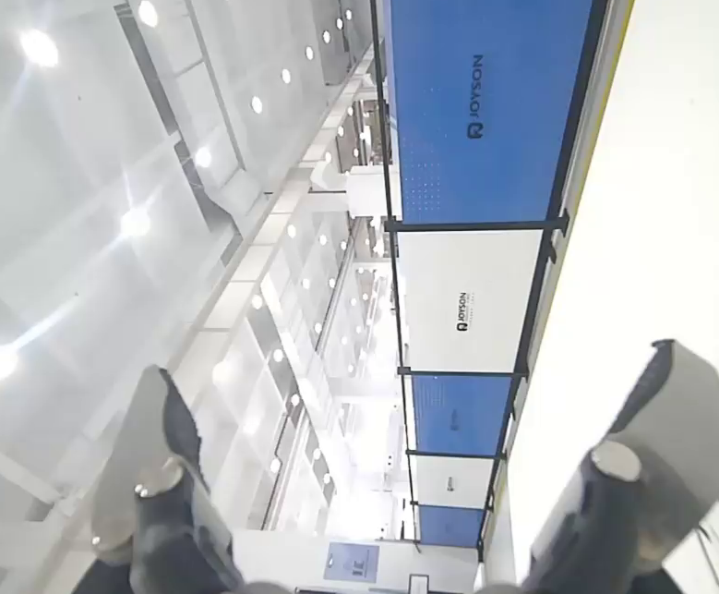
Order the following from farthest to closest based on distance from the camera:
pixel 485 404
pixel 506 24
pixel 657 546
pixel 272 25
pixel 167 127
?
1. pixel 272 25
2. pixel 167 127
3. pixel 485 404
4. pixel 506 24
5. pixel 657 546

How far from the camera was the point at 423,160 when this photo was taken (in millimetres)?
1676

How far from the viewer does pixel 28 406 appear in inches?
116.54

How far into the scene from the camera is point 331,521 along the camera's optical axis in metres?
5.55

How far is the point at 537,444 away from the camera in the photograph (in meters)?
0.61

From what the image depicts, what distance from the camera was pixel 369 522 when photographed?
5452 millimetres

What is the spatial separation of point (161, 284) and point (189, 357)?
677 mm

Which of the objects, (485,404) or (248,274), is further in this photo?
(248,274)

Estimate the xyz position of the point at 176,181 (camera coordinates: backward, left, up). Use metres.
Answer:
(-4.058, 1.567, 0.983)

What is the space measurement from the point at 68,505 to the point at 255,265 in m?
2.46

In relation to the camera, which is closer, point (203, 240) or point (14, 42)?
point (14, 42)

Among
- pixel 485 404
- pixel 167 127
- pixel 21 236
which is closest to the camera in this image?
pixel 485 404

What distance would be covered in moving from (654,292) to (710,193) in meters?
0.08

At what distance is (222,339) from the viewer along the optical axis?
3.96 m

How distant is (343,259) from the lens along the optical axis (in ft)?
18.63

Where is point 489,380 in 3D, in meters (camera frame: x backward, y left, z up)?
(-2.235, -0.754, -0.484)

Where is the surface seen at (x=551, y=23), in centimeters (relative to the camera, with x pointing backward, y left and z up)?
(-130.8, -61.6, 85.0)

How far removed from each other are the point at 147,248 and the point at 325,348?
247.1 centimetres

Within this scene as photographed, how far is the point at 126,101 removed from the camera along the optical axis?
12.031 ft

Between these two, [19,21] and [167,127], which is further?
[167,127]

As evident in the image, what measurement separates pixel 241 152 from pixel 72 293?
2.27 metres

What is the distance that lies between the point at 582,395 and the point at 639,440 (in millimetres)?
411

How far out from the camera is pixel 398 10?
137.8cm
